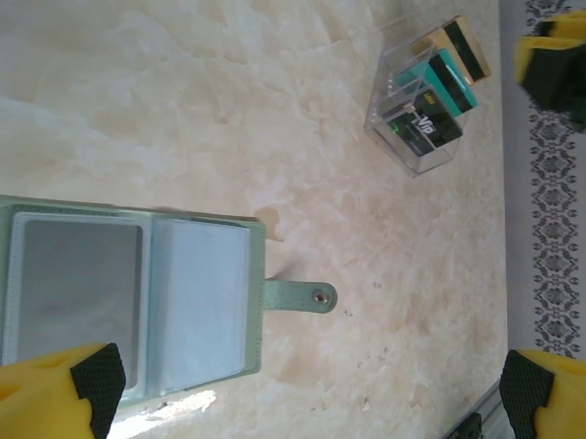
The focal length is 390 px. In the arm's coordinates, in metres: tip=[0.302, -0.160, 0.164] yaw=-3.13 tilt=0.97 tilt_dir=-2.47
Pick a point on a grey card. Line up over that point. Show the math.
Grey card: pixel (79, 285)
Spot straight below the gripper: (89, 308)
Gap right in the picture ≈ -0.005 m
Gap up in the picture ≈ 0.011 m
Picture right, in the arm's axes = (cos(yaw), sin(yaw)) = (cos(-3.13), sin(-3.13)) = (-1.000, -0.012)
Picture up, in the arm's axes = (-sin(yaw), cos(yaw)) = (0.012, -1.000)
Move = gap right × picture right + gap up × picture up = -0.005 × (-1.000, -0.012) + 0.011 × (0.012, -1.000) = (0.005, -0.011) m
Target = tip + move = (0.302, -0.160) + (0.005, -0.011) = (0.307, -0.171) m
Length of the move = √(0.005² + (-0.011)²) = 0.012 m
Lined up before the move (within 0.02 m)? 0.012 < 0.02, so yes
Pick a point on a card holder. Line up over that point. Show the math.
Card holder: pixel (255, 280)
Spot straight below the gripper: (89, 308)
Gap right in the picture ≈ 0.105 m
Gap up in the picture ≈ 0.009 m
Picture right, in the arm's axes = (cos(yaw), sin(yaw)) = (cos(-3.13), sin(-3.13)) = (-1.000, -0.012)
Picture up, in the arm's axes = (-sin(yaw), cos(yaw)) = (0.012, -1.000)
Move = gap right × picture right + gap up × picture up = 0.105 × (-1.000, -0.012) + 0.009 × (0.012, -1.000) = (-0.105, -0.010) m
Target = tip + move = (0.302, -0.160) + (-0.105, -0.010) = (0.197, -0.170) m
Length of the move = √((-0.105)² + (-0.010)²) = 0.105 m
Lined up before the move (within 0.02 m)? 0.105 ≥ 0.02, so no
